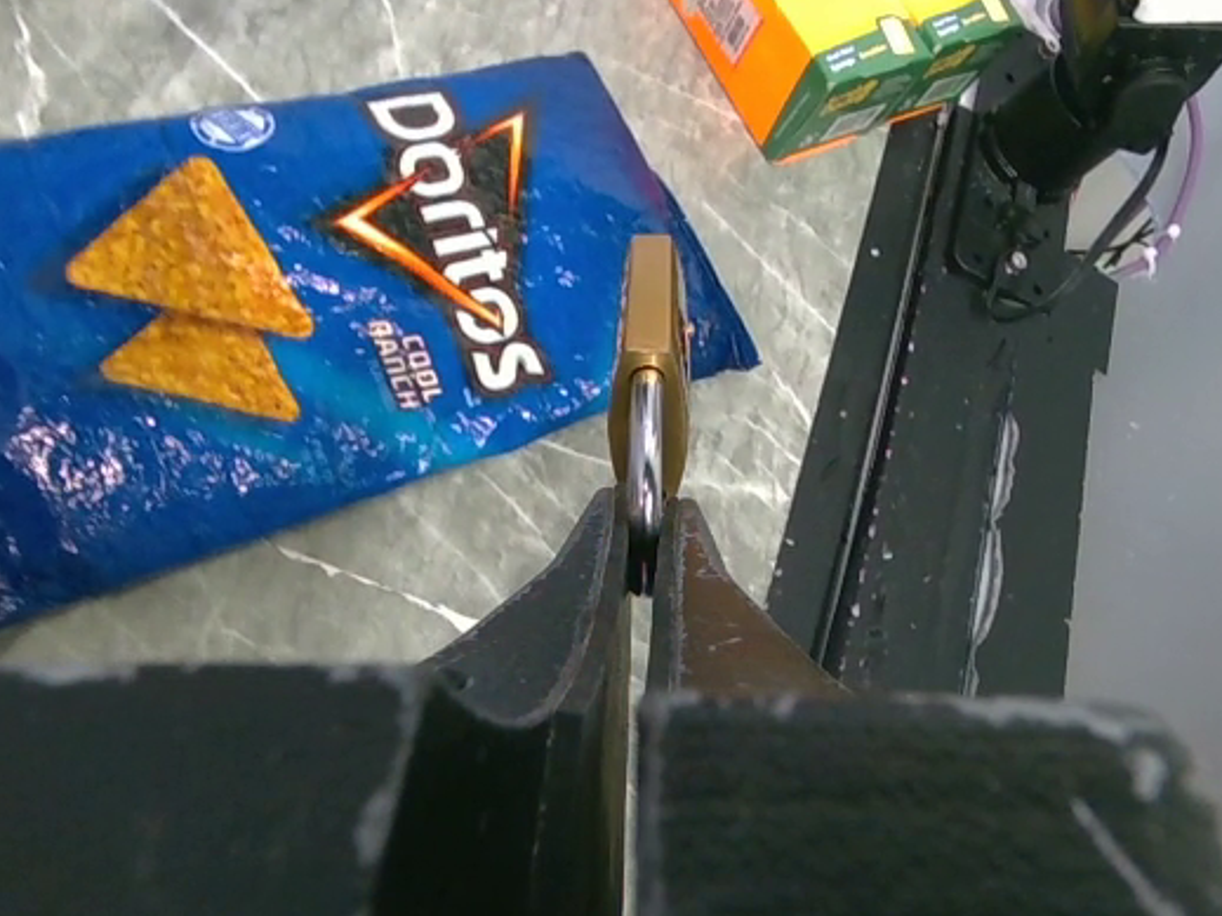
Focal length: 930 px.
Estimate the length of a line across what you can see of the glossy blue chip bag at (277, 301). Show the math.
True size ≈ 15.8 cm
Opposite edges: (208, 111), (350, 500)
Size in the image = √((350 − 208)² + (500 − 111)²) = 414 px
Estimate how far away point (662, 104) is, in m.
0.469
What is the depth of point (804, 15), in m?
0.432
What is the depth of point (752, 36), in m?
0.451
